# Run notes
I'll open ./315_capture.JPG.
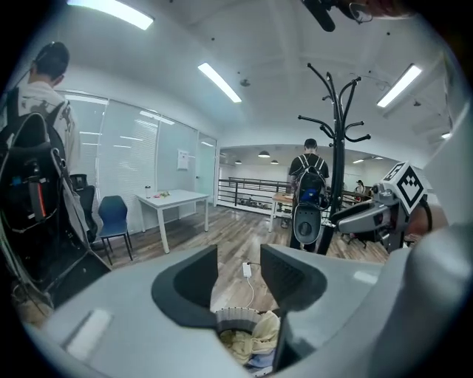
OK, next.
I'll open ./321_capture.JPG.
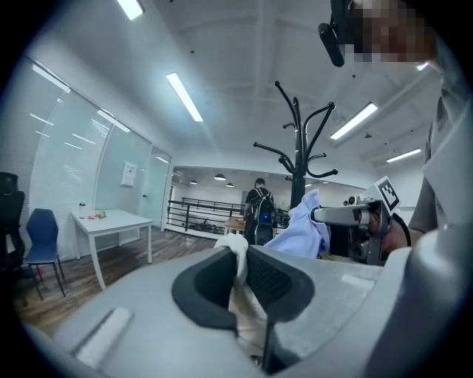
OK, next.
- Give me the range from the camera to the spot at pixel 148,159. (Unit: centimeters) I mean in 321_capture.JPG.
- That's 217 centimeters.
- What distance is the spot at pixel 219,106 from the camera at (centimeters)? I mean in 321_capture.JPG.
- 244 centimeters from the camera.
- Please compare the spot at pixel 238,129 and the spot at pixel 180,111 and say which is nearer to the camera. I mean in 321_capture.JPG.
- The spot at pixel 180,111 is closer to the camera.
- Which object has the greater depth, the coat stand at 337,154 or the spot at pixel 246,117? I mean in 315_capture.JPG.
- That's the spot at pixel 246,117.
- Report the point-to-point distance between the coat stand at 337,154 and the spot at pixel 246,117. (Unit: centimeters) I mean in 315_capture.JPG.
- Around 346 centimeters.
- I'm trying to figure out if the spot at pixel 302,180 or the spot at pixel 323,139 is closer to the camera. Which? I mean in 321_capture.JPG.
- That would be the spot at pixel 302,180.
